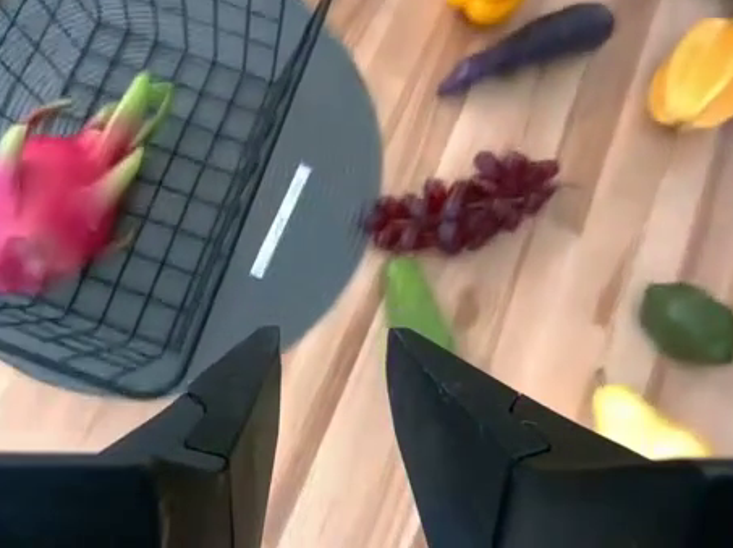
Someone wants to drag the dragon fruit at <38, 202> to the cucumber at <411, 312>. Do they drag it right or left in the picture? right
Along the horizontal axis of the image, is the cucumber left or right of the basket at <8, 37>? right
Taking the basket at <8, 37> as the starting point, is the dragon fruit at <38, 202> up or down in the frame? down
The dragon fruit at <38, 202> is the goal: which vertical direction on screen gets the cucumber there? up
